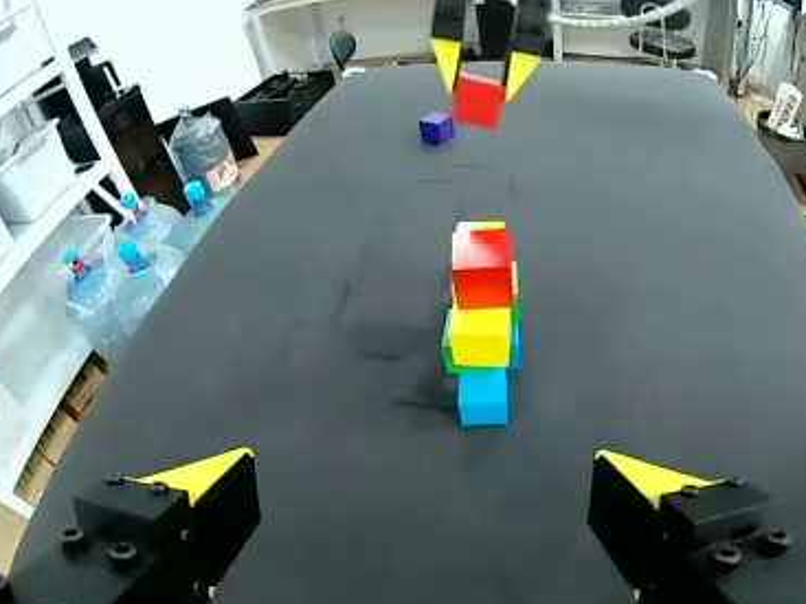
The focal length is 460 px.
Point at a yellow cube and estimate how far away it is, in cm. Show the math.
Location: (479, 332)
Edge pixels: (451, 337), (510, 337)
Size in the image = 510 - 451 = 59 px
True size: about 3.1 cm
Distance from the camera = focal length * true size / size in the image = 460 * 3.1 / 59 = 24.2 cm
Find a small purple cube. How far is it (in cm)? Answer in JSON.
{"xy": [435, 126], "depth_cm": 54.1}
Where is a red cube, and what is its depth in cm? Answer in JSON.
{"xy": [479, 97], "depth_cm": 27.8}
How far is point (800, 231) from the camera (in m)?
0.363
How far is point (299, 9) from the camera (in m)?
2.825
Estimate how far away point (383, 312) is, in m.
0.376
